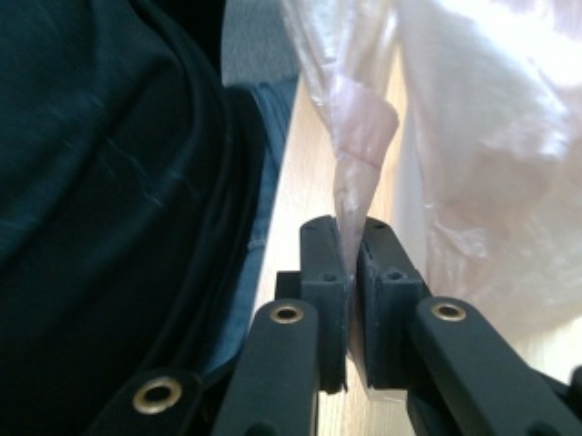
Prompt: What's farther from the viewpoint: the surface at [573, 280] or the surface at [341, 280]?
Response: surface at [573, 280]

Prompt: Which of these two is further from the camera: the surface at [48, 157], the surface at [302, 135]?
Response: surface at [302, 135]

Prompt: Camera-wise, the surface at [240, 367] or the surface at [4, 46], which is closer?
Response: surface at [240, 367]

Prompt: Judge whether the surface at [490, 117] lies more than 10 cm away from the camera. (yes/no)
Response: Yes.

